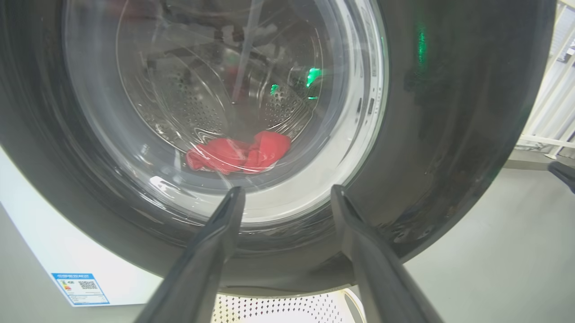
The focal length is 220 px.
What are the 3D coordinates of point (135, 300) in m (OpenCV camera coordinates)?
(-0.318, 0.262, 0.445)

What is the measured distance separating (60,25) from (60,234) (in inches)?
11.86

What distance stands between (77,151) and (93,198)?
0.06 metres

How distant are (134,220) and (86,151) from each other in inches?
4.11

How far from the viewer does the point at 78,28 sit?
0.21 m

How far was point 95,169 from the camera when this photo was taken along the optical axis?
26.8 cm

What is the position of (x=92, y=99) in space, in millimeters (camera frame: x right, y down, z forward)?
(-232, -90, 249)

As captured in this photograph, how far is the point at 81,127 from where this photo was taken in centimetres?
24.7

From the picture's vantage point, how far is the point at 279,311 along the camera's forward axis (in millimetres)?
501

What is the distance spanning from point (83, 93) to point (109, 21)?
0.284ft

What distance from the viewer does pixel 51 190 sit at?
249 mm

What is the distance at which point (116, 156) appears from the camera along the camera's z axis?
281mm

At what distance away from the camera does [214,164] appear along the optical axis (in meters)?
0.36

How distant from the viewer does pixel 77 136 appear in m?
0.25

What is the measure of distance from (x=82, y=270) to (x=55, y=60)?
0.35 metres

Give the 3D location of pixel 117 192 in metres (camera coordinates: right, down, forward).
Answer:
(-0.226, 0.023, 0.286)

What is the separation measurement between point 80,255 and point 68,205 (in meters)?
0.15

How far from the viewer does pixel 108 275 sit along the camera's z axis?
0.39 metres
